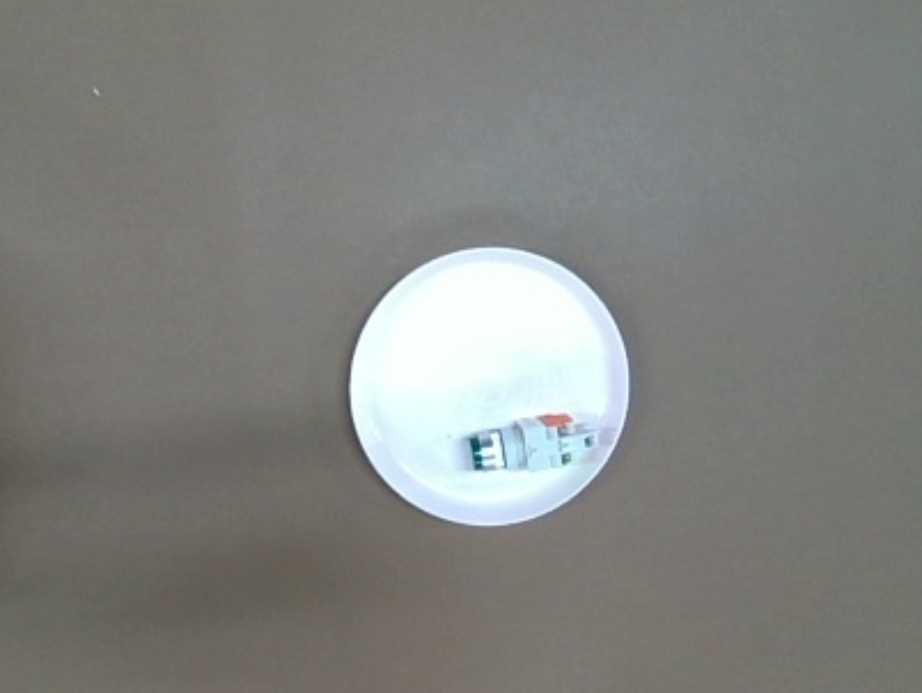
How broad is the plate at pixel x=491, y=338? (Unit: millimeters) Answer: Roughly 187mm
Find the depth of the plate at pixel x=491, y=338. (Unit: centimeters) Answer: Roughly 59.6cm
